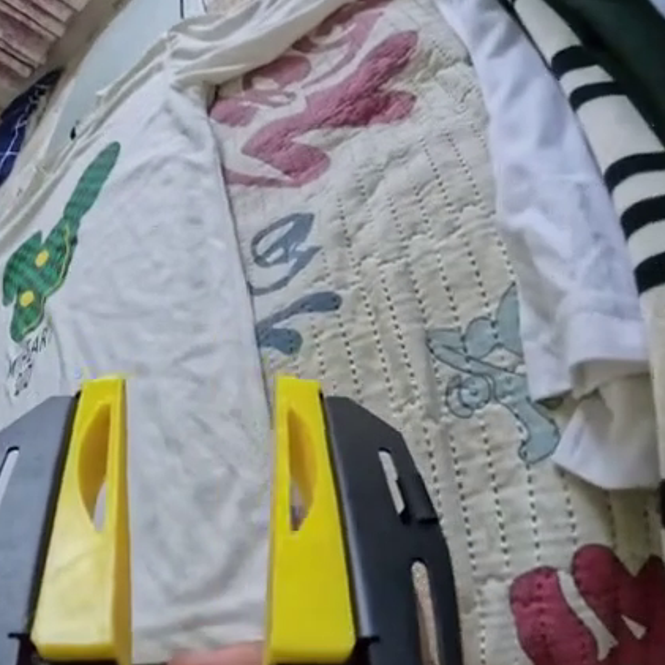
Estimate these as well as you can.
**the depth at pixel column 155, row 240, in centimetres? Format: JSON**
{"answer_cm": 51.9}

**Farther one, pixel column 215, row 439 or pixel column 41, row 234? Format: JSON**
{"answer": "pixel column 41, row 234"}

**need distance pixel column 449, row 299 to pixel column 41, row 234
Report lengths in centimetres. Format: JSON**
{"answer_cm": 92.6}

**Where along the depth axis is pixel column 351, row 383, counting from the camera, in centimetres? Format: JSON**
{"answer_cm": 33.2}

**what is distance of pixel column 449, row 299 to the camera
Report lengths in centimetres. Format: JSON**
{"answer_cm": 32.3}

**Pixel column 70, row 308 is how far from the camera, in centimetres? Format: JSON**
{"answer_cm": 58.2}

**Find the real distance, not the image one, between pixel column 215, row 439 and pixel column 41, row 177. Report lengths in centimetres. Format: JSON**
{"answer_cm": 111.5}

